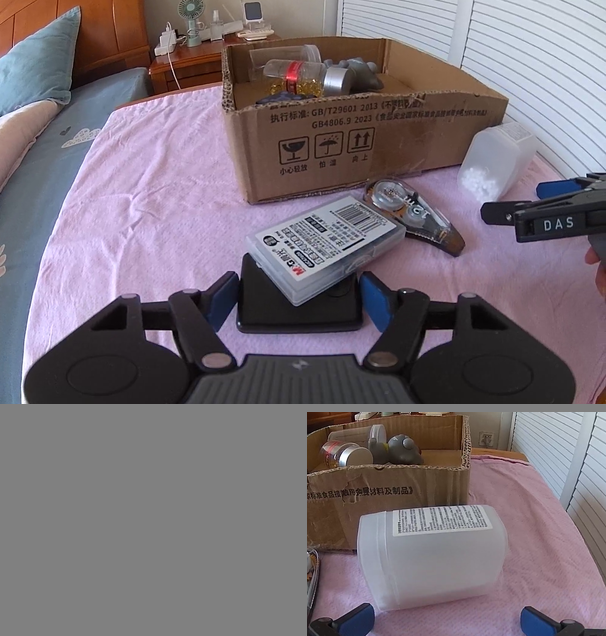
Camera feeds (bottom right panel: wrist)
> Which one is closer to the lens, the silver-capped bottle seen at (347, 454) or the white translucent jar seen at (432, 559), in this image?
white translucent jar
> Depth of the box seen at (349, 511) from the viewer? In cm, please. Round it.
16
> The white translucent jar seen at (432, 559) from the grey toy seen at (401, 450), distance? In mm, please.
206
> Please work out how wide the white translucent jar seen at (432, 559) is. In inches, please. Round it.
3
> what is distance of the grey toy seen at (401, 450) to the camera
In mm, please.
265
